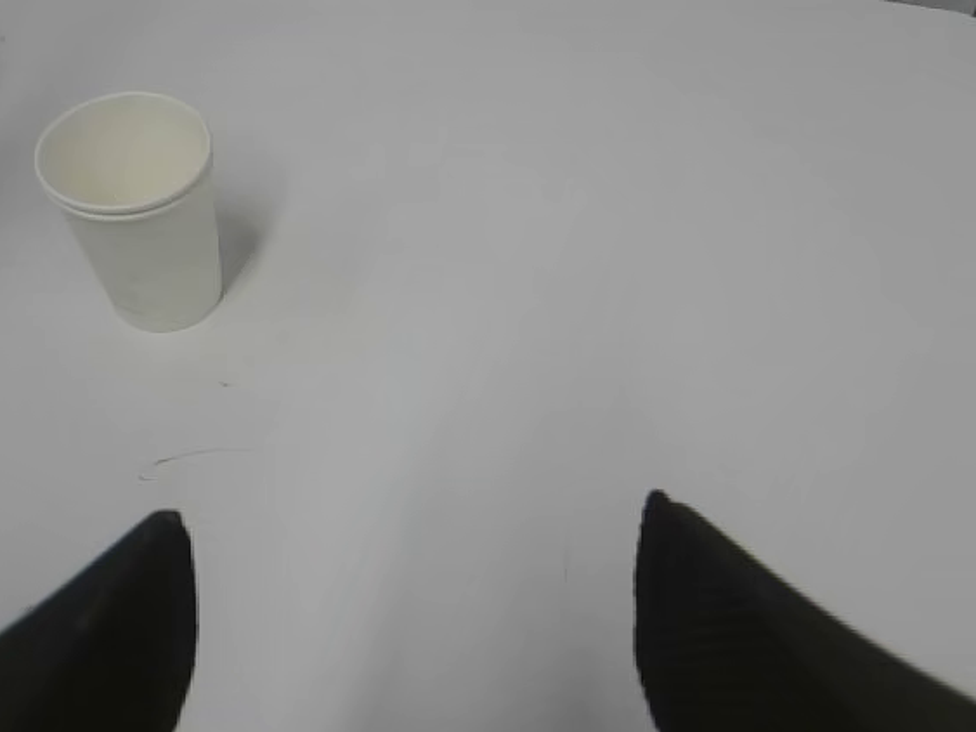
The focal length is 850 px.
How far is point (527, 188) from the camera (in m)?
0.486
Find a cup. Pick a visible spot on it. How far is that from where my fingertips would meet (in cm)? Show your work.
Where the fingertips would meet: pixel (416, 563), depth ≈ 12.1 cm
Cup: pixel (127, 160), depth ≈ 38.8 cm
Ahead = object depth − fingertip depth = 38.8 − 12.1 = 26.7 cm
Right of the fingertips ≈ -13.4 cm
Down from the fingertips ≈ -12.7 cm
Distance = √(ahead² + right² + down²) = √(26.7² + (-13.4)² + (-12.7)²) = 32.5 cm
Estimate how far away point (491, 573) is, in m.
0.347
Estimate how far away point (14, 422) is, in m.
0.380
